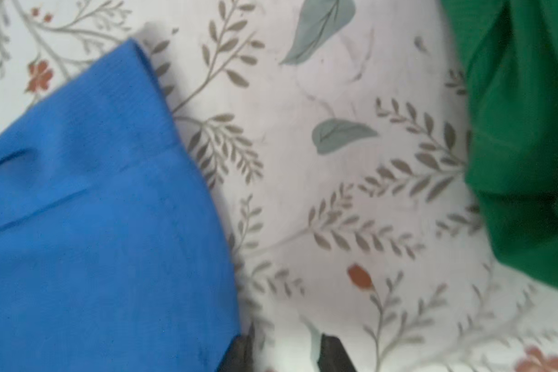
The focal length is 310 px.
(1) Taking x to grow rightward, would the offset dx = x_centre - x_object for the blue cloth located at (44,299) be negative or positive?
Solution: positive
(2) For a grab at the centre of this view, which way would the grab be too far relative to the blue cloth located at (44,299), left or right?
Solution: right
